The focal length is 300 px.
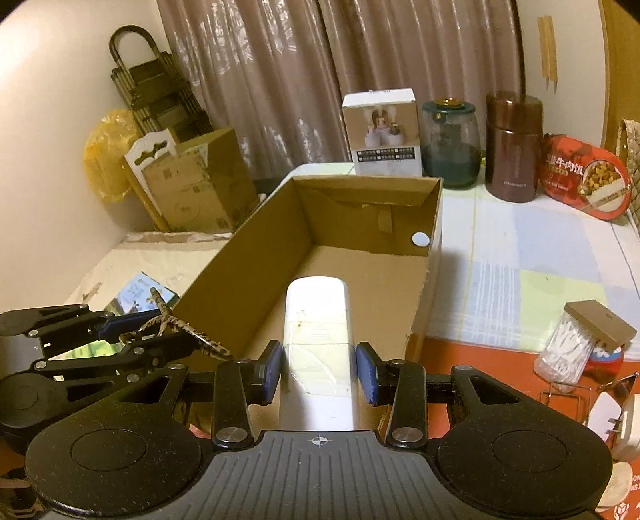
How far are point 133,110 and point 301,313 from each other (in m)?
1.722

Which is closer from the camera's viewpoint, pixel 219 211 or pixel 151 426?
pixel 151 426

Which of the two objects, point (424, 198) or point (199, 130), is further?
point (199, 130)

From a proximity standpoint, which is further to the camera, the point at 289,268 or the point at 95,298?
the point at 95,298

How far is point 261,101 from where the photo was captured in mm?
1376

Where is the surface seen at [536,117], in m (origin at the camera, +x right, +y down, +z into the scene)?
(0.351, -0.259, 0.338)

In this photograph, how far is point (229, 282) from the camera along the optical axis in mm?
328

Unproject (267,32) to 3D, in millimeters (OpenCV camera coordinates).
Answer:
(-263, -1193, 1075)

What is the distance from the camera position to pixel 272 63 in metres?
1.208

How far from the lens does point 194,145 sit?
109.3 centimetres

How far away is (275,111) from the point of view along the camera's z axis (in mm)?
1411

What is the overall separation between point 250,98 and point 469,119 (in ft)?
4.477

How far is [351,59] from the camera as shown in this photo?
3.382 ft

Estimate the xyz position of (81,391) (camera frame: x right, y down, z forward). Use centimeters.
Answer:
(-11.5, 5.5, 9.9)

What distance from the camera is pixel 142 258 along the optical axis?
3.806ft

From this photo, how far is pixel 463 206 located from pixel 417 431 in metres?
0.510

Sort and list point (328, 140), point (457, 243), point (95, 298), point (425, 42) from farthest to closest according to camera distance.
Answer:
point (328, 140)
point (95, 298)
point (425, 42)
point (457, 243)

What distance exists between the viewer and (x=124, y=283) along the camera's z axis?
1.044 m

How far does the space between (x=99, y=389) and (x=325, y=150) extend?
1608 millimetres

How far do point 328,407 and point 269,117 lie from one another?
5.406ft

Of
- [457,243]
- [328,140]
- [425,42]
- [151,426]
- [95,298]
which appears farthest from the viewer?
[328,140]

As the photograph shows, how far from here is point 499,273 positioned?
1.181 feet

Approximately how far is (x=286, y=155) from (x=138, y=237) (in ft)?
3.160
